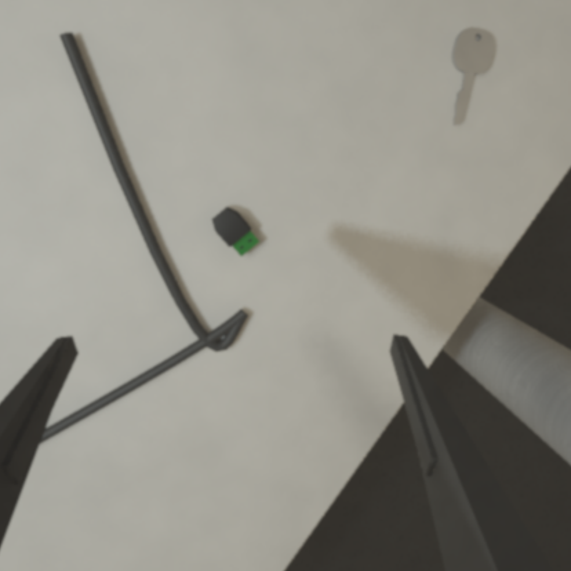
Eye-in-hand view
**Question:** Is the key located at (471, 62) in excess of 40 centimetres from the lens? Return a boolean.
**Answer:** False

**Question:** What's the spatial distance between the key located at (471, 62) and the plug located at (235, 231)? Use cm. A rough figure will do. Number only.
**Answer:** 17

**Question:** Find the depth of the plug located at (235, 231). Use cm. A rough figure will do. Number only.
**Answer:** 26

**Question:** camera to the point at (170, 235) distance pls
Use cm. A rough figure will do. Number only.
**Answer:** 26

